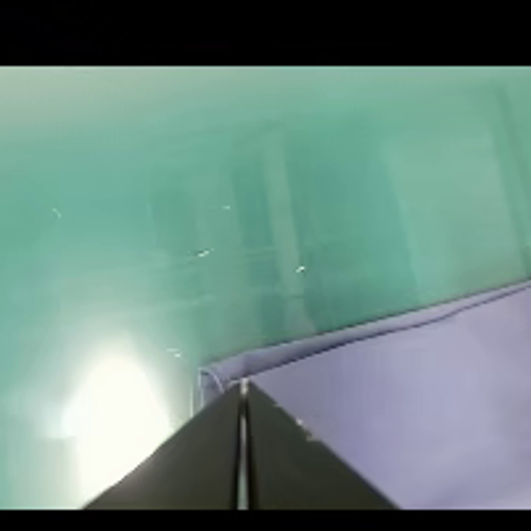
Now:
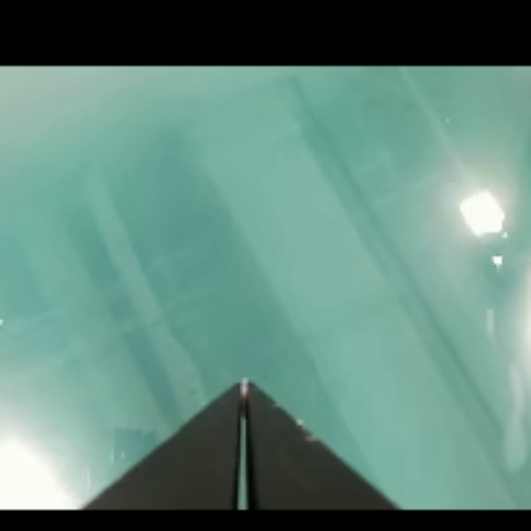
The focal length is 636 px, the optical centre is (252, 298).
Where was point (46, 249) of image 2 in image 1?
[359, 214]
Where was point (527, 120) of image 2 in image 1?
out of view
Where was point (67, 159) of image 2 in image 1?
[397, 133]
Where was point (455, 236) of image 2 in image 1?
out of view
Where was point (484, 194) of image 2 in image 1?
out of view
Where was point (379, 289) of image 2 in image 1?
out of view
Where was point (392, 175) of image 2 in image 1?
out of view
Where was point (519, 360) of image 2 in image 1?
out of view
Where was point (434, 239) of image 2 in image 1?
out of view
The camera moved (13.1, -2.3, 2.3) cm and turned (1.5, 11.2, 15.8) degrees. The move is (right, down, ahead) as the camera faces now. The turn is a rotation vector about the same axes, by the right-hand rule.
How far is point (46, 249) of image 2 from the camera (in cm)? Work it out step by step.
Same point in image 1: (359, 214)
Lens distortion: small
With the camera's turn undone = (359, 214) rotated by (-1.5, -11.2, -15.8) degrees = (211, 223)
Parallax in x = 211 − 46 = 165 px
Pixels from centre = 211 − 252 = -41 px
Depth = (focal length × move right − pixels from centre × move ahead) ÷ parallax = (636 × 13.1 − (-41) × 2.3) ÷ 165 = (8331.6 − (-94.3)) ÷ 165 = 8425.9 ÷ 165 = 51.1 cm
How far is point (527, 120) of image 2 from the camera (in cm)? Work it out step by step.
Same point in image 1: out of view, so can't triangulate
Estimated depth ≈ 59.9 cm
